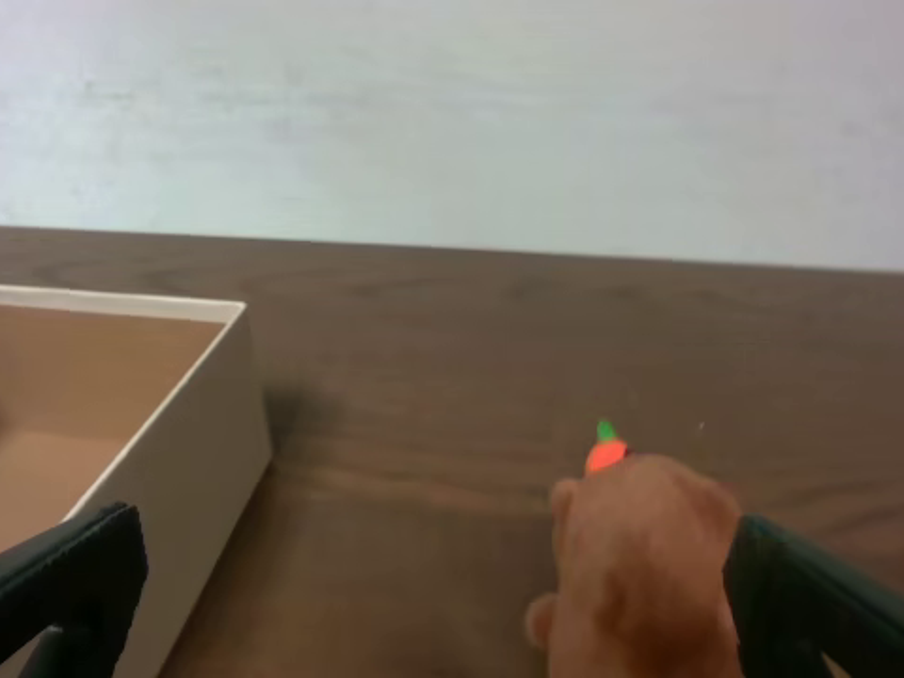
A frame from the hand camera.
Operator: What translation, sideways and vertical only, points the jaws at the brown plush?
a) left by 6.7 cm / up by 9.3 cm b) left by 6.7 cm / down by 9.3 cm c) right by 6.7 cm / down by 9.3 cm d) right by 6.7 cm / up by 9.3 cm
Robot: c) right by 6.7 cm / down by 9.3 cm
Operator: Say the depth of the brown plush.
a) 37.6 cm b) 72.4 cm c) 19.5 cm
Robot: c) 19.5 cm
